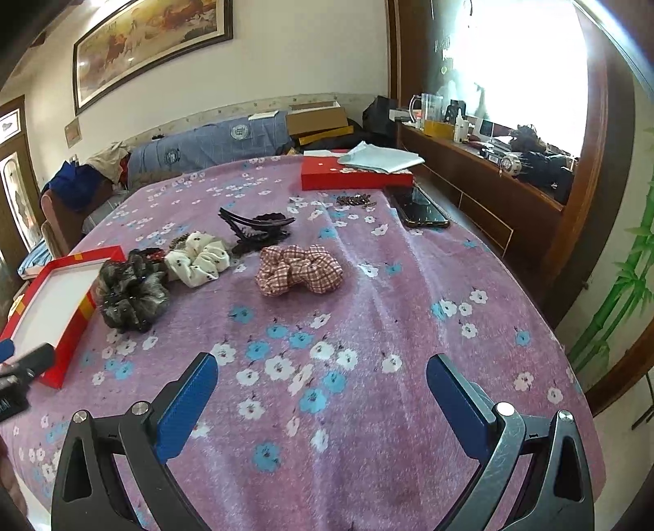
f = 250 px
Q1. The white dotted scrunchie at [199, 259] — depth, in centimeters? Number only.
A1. 27.9

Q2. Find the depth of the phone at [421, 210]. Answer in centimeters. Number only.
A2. 39.3

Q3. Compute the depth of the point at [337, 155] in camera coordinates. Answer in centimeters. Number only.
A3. 57.6

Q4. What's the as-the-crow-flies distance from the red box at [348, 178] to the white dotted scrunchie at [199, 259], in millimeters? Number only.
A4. 331

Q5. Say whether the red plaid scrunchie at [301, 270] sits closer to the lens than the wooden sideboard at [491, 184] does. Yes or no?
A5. yes

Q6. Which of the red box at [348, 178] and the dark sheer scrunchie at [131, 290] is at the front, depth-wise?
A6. dark sheer scrunchie

